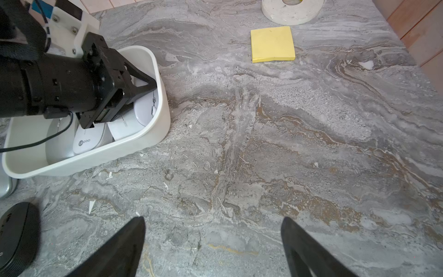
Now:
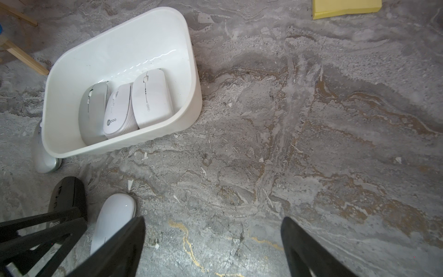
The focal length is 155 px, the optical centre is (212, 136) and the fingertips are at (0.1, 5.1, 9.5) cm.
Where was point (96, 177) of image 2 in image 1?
[54, 201]
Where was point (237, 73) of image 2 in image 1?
[196, 100]
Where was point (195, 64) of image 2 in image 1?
[162, 88]
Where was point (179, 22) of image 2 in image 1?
[149, 57]
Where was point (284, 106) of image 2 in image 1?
[233, 126]
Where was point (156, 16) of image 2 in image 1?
[130, 52]
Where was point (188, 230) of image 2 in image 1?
[149, 246]
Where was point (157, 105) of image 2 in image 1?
[131, 124]
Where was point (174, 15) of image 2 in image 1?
[145, 51]
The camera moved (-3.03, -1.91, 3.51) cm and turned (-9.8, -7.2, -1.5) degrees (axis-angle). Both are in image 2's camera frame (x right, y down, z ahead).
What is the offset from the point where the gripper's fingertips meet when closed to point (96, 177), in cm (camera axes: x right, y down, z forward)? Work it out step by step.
Same point in image 1: (54, 201)
Lens distortion: small
Without the rotation = (54, 201) rotated by (9.8, 7.2, 1.5) degrees = (94, 163)
Disparity in y = 163 - 177 = -14 px
Pixels from centre = 163 - 136 = 27 px
Depth = (focal length · move down - pixels from centre · move ahead) / disparity = (155 · (-1.91) - 27 · 3.51) / (-14) = (-296.05 - 94.77) / (-14) = -390.82 / (-14) = 27.9 cm
Right of the camera ≈ -20.9 cm
Down from the camera ≈ 6.9 cm
Offset = (right, down, depth) - fingertips = (-20.9, 6.9, 27.9) - (0.1, 5.1, 9.5) = (-21.0, 1.8, 18.4) cm
Between the fingers? no
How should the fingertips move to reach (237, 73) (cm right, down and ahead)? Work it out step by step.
Same point in image 1: (196, 100)
Lens distortion: small
Without the rotation = (196, 100) rotated by (9.8, 7.2, 1.5) degrees = (217, 71)
Disparity in x = 217 - 237 = -20 px
Pixels from centre = 217 - 212 = 5 px
Depth = (focal length · move right - pixels from centre · move ahead) / disparity = (155 · (-3.03) - 5 · 3.51) / (-20) = (-469.65 - 17.55) / (-20) = -487.2 / (-20) = 24.4 cm
Right of the camera ≈ 3.9 cm
Down from the camera ≈ -9.3 cm
Offset = (right, down, depth) - fingertips = (3.9, -9.3, 24.4) - (0.1, 5.1, 9.5) = (3.8, -14.4, 14.9) cm
Between the fingers? no
